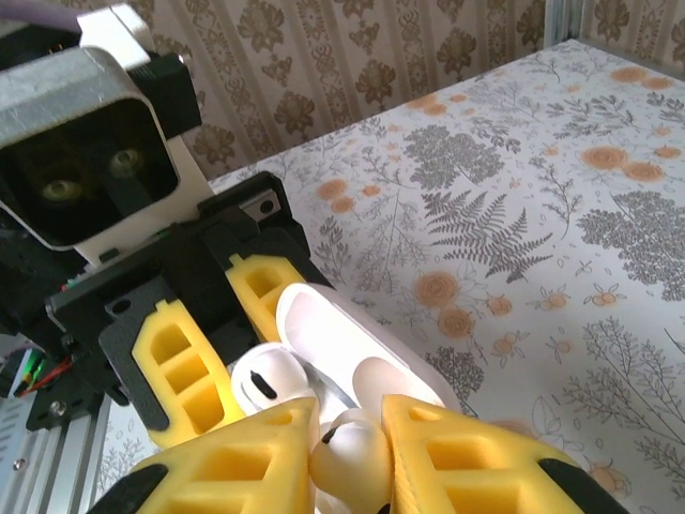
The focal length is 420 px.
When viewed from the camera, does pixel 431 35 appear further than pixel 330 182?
Yes

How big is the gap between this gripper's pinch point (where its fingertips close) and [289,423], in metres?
0.019

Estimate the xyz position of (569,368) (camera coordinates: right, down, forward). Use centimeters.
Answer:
(16.0, 8.0, 29.6)

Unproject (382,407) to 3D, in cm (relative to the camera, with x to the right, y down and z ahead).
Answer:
(0.8, 3.2, 8.9)

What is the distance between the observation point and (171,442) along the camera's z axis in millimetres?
109

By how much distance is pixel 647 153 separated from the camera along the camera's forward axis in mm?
423

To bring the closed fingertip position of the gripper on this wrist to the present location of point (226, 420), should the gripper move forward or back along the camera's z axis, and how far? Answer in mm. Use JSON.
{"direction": "forward", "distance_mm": 21}

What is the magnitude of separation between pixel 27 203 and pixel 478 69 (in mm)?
747

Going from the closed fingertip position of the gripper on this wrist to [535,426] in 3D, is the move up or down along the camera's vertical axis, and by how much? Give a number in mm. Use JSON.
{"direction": "down", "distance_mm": 77}

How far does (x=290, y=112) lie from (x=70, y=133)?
0.619 m

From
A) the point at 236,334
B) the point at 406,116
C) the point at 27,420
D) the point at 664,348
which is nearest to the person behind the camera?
the point at 236,334

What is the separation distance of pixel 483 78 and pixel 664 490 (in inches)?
22.17

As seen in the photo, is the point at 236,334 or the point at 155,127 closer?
the point at 155,127

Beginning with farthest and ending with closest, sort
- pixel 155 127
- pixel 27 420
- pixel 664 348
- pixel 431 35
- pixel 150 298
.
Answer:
1. pixel 431 35
2. pixel 27 420
3. pixel 664 348
4. pixel 150 298
5. pixel 155 127

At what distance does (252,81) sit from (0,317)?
45.0 centimetres

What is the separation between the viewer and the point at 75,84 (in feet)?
0.325

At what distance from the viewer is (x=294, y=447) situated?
6.8 centimetres

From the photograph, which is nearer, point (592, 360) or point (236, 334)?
point (236, 334)

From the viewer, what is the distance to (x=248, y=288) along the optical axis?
0.442 feet

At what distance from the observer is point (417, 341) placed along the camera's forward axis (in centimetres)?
34.6

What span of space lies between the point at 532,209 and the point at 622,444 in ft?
0.748

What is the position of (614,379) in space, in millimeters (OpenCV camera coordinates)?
(184, 84, 282)

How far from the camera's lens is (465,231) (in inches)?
16.41

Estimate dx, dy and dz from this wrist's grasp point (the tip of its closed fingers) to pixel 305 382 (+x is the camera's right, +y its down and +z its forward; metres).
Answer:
(-0.012, -0.003, 0.014)

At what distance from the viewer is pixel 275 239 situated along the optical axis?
14.8 centimetres

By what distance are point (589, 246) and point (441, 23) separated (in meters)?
0.462

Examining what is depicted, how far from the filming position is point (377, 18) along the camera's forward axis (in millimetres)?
624
